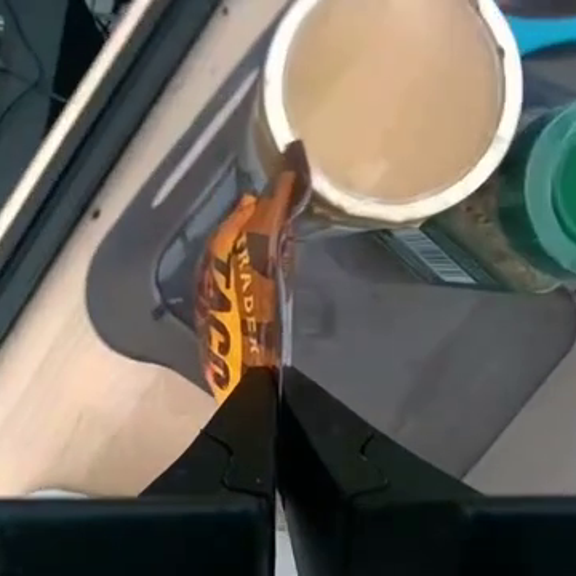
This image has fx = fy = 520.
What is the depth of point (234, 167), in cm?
22.1
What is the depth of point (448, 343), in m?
0.23
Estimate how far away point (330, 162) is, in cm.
11.2
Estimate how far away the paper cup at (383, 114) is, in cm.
11.2
